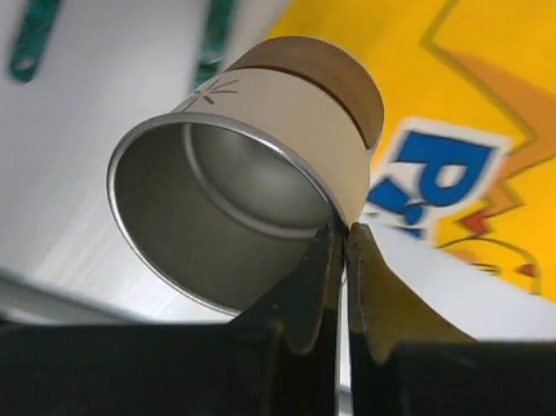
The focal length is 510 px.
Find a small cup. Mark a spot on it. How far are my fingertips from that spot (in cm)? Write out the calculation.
Where the fingertips would meet: at (344, 233), depth ≈ 14.9 cm
Small cup: at (224, 184), depth ≈ 18.7 cm
Forward = object depth - fingertip depth = 18.7 - 14.9 = 3.8 cm
Right of the fingertips ≈ -4.4 cm
Down from the fingertips ≈ -1.3 cm
Total distance = √(forward² + right² + down²) = √(3.8² + (-4.4)² + (-1.3)²) = 6.0 cm
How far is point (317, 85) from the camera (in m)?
0.16
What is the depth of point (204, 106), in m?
0.13
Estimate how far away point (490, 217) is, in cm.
34.8
